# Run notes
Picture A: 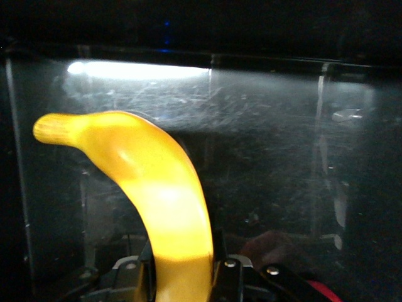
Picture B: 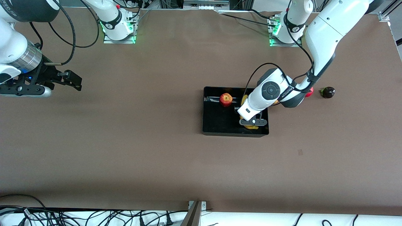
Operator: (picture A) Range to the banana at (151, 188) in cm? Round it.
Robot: about 11 centimetres
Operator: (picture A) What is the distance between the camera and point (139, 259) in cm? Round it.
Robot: about 12 centimetres
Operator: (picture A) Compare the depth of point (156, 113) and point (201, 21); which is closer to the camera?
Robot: point (201, 21)
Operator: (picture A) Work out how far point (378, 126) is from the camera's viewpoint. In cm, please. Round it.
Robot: about 17 centimetres
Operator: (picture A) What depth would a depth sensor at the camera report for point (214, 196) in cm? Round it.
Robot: about 17 centimetres
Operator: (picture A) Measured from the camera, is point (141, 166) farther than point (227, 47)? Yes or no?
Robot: no
